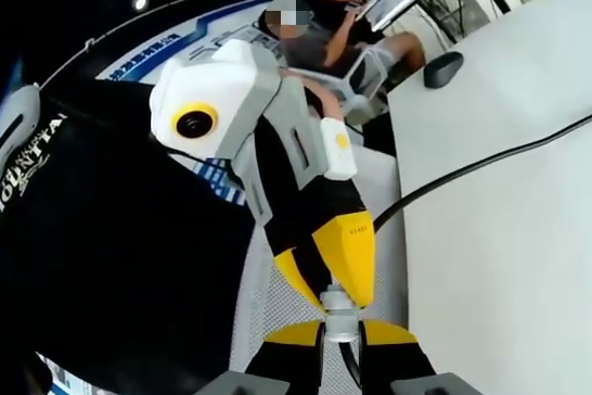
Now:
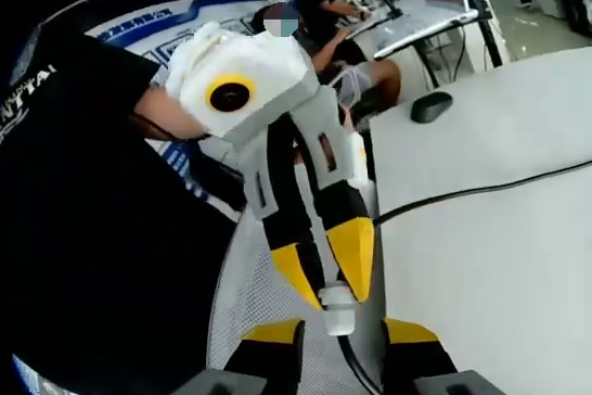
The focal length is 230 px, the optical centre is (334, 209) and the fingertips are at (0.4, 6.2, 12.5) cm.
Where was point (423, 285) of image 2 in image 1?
[449, 273]
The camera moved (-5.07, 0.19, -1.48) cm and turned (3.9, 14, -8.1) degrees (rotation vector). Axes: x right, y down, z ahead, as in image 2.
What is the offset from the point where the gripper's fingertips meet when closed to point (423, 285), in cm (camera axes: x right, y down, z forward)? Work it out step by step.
Same point in image 1: (449, 273)
Lens distortion: large, but it has little effect on this depth
With the camera's turn undone = (449, 273) rotated by (-3.9, -14, 8.1) degrees = (377, 295)
Parallax in x = 377 - 423 = -46 px
Pixels from centre = 377 - 334 = 43 px
Depth = (focal length * move right - pixels from centre * move ahead) / parallax = (230 * (-5.07) - 43 * (-1.48)) / (-46) = (-1166.1 - (-63.64)) / (-46) = -1102.46 / (-46) = 24.0 cm
Right of the camera: about 10.3 cm
Down from the camera: about 8.8 cm
From the fingertips = (right, down, depth) - fingertips = (10.3, 8.8, 24.0) - (0.4, 6.2, 12.5) = (9.9, 2.6, 11.5) cm
Between the fingers? no
